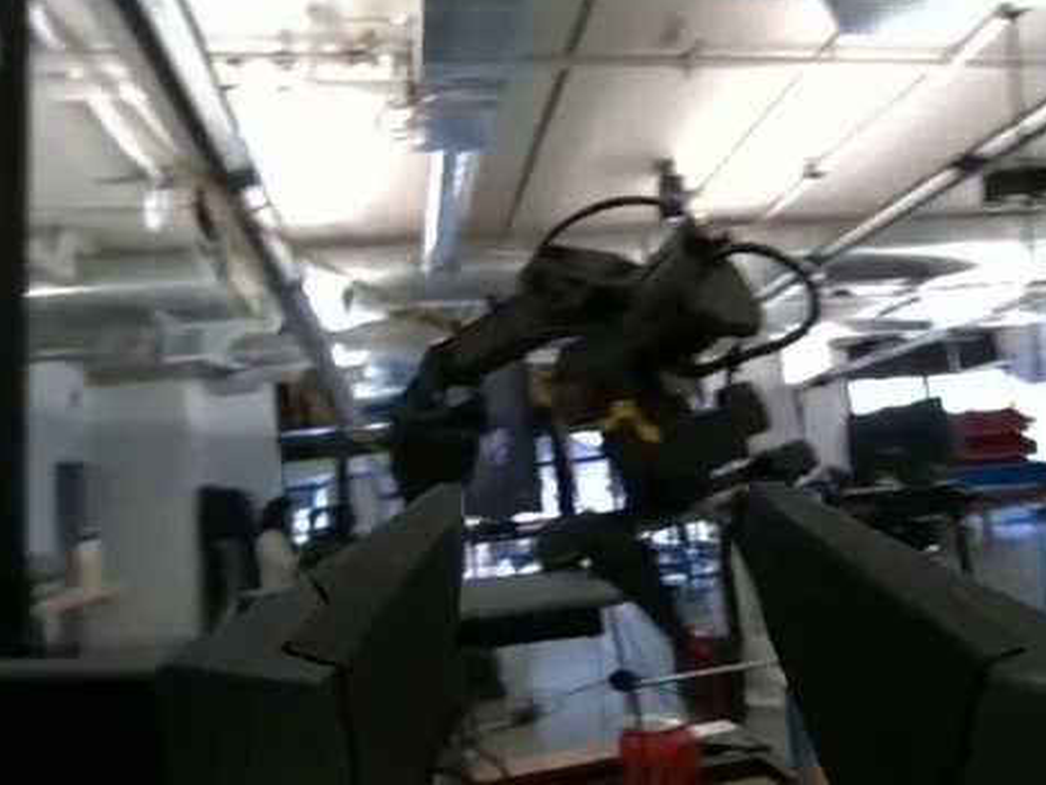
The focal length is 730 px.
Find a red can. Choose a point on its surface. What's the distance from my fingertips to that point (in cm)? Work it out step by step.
Where the fingertips would meet: at (619, 509), depth ≈ 10.9 cm
Red can: at (657, 741), depth ≈ 57.5 cm
Forward = object depth - fingertip depth = 57.5 - 10.9 = 46.6 cm
Right of the fingertips ≈ 7.7 cm
Down from the fingertips ≈ 26.4 cm
Total distance = √(forward² + right² + down²) = √(46.6² + 7.7² + 26.4²) = 54.1 cm
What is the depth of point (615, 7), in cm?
280.8
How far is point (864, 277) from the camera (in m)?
4.762
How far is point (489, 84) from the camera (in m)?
2.733
